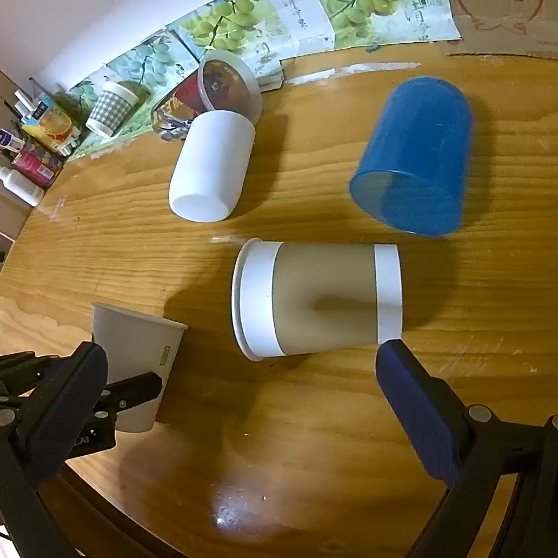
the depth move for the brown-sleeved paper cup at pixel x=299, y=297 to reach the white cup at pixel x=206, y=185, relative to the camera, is farther
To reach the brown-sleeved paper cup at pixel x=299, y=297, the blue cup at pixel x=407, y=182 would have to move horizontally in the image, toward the left.
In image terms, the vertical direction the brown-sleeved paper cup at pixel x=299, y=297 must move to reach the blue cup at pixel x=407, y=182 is up.
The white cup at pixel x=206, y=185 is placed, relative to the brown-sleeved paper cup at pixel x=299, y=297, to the left in this shot.
